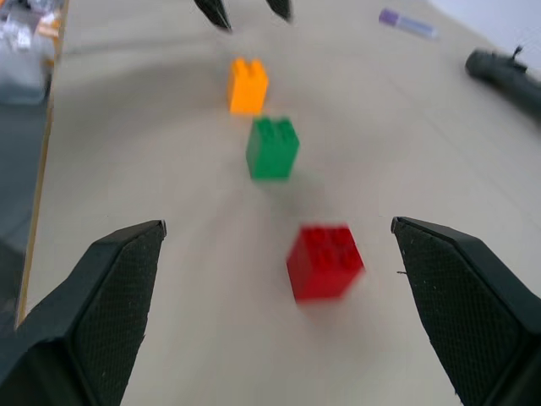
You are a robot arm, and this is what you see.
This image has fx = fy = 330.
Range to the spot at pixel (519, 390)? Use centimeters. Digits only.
5.8
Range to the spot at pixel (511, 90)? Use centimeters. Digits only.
49.3
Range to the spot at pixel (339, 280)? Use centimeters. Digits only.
18.6
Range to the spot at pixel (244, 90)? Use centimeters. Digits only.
30.6
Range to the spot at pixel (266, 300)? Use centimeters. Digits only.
20.1
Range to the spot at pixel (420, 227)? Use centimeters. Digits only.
8.9
